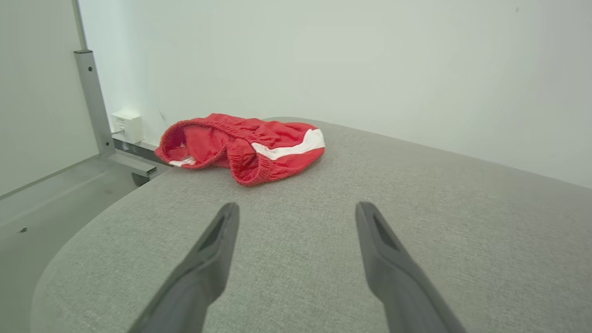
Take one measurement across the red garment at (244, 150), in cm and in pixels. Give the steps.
Actual size: about 20.8 cm
Edge pixels: (161, 141), (315, 159)
Size in pixels = sqrt((315 - 161)^2 + (159 - 141)^2) = 155 px
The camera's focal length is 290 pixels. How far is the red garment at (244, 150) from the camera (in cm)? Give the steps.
Depth = focal length * actual size / size in pixels = 290 * 20.8 / 155 = 38.9 cm
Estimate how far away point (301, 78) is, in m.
0.718
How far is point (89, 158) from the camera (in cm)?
85.9
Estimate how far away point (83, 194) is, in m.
0.875
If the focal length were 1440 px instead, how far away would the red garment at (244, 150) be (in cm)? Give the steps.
Depth = focal length * actual size / size in pixels = 1440 * 20.8 / 155 = 193.2 cm
